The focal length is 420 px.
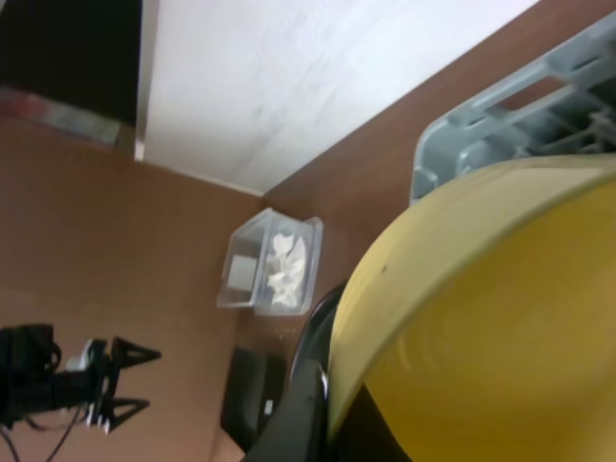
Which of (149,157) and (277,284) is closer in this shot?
(277,284)

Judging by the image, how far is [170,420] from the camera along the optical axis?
1.10m

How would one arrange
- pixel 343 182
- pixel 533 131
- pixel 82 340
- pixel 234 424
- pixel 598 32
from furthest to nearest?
1. pixel 82 340
2. pixel 234 424
3. pixel 343 182
4. pixel 533 131
5. pixel 598 32

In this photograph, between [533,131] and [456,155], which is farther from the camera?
[456,155]

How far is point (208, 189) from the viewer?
4.109 ft

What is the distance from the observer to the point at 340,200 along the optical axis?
0.77 metres

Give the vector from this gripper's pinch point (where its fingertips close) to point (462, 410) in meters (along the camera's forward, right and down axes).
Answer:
(0.046, 0.049, 0.027)

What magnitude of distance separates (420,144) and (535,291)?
25.9cm

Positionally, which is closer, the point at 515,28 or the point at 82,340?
the point at 515,28

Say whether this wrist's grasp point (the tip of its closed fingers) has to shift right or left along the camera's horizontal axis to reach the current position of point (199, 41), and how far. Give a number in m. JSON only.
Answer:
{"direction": "left", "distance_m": 0.164}

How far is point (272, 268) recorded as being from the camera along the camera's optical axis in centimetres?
90.8

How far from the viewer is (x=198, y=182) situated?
4.077 ft

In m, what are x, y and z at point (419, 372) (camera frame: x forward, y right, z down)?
(0.142, 0.038, 0.049)

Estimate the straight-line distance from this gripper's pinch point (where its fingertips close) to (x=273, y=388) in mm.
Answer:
733

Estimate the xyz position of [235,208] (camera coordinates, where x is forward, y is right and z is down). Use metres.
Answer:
(1.279, -0.218, -0.068)

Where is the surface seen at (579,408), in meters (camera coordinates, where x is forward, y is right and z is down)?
(0.133, 0.090, 0.059)

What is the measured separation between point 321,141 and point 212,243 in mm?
528

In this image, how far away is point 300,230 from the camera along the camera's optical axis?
32.98 inches

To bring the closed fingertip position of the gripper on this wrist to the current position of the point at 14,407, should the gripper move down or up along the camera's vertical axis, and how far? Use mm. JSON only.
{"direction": "down", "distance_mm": 205}

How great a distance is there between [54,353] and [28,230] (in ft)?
1.81

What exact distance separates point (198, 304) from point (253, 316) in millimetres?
197

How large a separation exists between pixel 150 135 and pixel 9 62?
40.4 centimetres

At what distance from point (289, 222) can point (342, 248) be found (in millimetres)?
148

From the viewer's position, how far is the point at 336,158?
0.83m

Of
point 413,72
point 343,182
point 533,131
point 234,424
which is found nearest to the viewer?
point 533,131

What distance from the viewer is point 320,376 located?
8.4cm

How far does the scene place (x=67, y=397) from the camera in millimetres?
621
